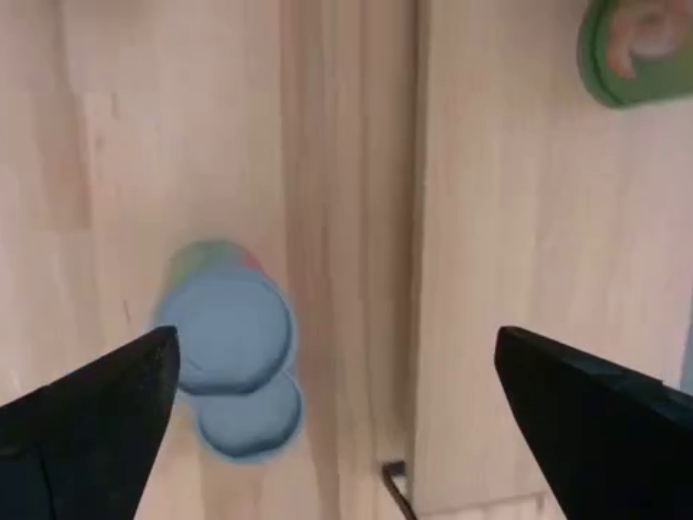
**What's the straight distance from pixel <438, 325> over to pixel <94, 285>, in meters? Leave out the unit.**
0.209

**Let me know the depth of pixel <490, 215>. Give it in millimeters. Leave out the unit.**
285

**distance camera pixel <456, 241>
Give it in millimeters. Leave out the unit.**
286

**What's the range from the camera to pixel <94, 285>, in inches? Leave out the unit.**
10.2

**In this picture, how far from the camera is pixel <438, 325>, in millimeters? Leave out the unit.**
299

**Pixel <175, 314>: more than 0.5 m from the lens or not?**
nope

